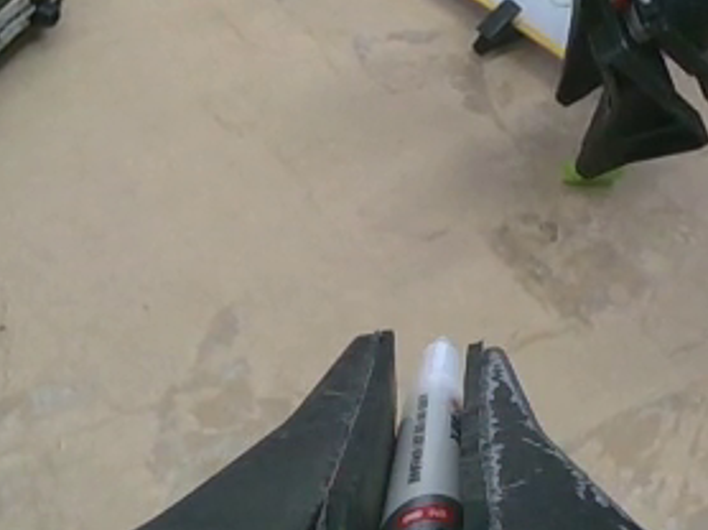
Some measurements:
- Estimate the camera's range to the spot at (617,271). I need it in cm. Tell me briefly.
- I'd say 55.1cm.
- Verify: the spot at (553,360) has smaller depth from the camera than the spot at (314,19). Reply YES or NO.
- YES
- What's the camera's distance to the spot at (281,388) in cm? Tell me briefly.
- 46.0cm.
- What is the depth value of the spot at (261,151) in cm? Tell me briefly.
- Somewhere near 55.6cm.
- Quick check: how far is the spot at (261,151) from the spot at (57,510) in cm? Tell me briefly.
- Looks like 22.6cm.
